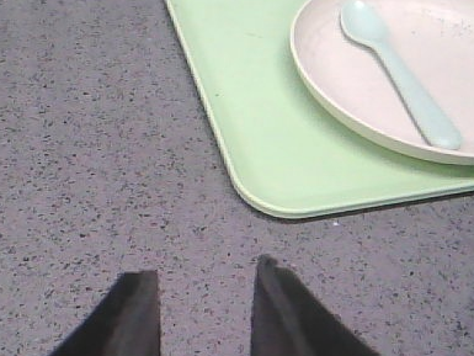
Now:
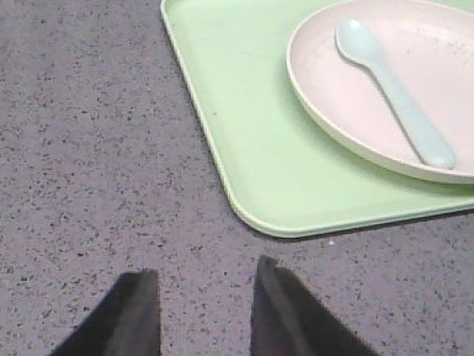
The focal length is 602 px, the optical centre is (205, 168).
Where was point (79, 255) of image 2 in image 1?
[81, 236]
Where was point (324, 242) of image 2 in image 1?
[328, 223]
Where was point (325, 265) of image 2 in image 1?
[329, 246]
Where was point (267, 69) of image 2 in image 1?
[270, 50]
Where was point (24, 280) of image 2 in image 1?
[25, 260]
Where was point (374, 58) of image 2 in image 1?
[379, 39]
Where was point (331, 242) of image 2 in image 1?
[335, 223]
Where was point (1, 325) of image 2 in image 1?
[3, 305]
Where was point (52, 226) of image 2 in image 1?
[53, 207]
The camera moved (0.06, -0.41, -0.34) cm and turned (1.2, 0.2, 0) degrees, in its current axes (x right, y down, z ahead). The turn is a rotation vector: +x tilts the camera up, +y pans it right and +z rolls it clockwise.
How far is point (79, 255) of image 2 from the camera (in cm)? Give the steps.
Same point in image 1: (81, 236)
Lens distortion: small
With the camera's turn undone = (81, 236) rotated by (-1.2, -0.2, 0) degrees = (78, 249)
Shift in y = 249 - 255 = -6 px, too small to triangulate
Depth ~ 33.4 cm
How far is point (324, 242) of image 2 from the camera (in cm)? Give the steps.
Same point in image 1: (328, 223)
Lens distortion: small
With the camera's turn undone = (328, 223) rotated by (-1.2, -0.2, 0) degrees = (326, 236)
Shift in y = 236 - 242 = -6 px, too small to triangulate
Depth ~ 35.4 cm
